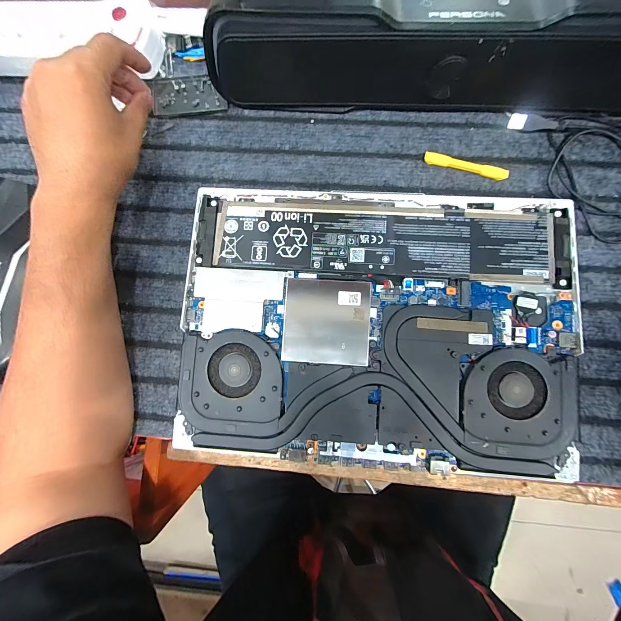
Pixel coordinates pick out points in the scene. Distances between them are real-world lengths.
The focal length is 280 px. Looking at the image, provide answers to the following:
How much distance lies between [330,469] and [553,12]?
408 mm

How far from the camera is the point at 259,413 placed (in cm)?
25.2

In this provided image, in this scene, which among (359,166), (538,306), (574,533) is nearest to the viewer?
(538,306)

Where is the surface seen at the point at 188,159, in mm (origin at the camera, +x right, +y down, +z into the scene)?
(-131, -162, 302)

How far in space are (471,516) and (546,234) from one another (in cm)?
49.4

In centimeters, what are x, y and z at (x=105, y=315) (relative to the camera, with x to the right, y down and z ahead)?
(-18.1, 0.4, 24.9)

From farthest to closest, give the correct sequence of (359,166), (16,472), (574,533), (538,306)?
1. (574,533)
2. (359,166)
3. (538,306)
4. (16,472)

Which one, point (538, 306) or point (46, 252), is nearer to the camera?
point (46, 252)

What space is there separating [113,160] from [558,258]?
1.274 feet

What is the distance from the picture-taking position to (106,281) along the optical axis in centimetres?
24.8

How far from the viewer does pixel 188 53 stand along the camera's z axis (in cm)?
30.5

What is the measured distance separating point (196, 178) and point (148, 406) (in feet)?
0.789

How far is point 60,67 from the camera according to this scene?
0.200 meters

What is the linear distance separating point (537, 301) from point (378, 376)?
0.514ft

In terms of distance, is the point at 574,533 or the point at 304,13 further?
the point at 574,533

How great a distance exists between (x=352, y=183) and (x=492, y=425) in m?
0.259

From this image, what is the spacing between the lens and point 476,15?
0.214 meters

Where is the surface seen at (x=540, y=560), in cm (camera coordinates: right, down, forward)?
(79.6, 86.6, 97.8)

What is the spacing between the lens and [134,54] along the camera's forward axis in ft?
0.787

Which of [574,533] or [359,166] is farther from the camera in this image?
[574,533]

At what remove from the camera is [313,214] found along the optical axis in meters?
0.268

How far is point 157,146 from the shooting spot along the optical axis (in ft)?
0.999

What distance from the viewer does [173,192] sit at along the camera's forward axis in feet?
0.985
